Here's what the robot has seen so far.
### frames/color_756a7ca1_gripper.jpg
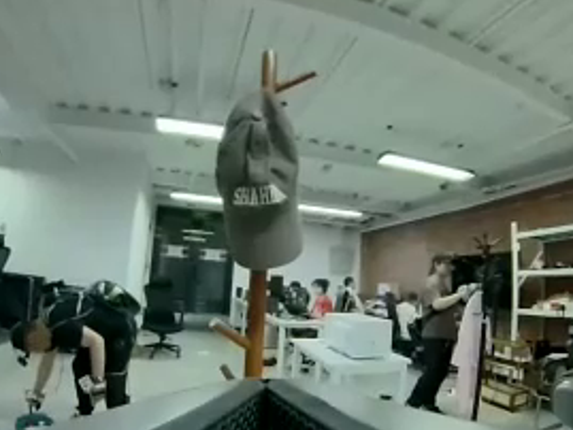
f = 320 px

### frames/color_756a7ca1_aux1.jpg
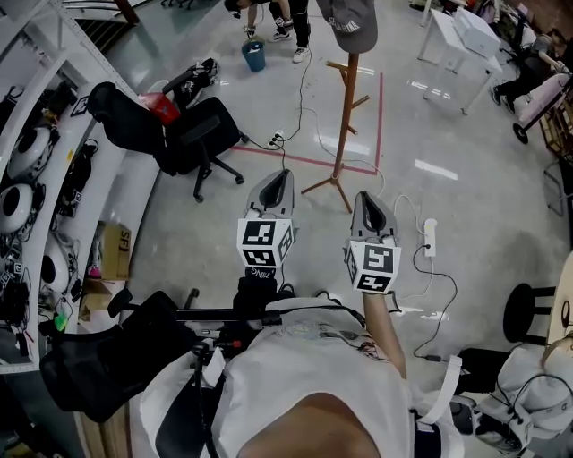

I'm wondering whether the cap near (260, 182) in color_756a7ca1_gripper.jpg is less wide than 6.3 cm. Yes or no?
No.
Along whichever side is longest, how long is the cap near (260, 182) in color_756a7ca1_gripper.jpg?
26.2 cm.
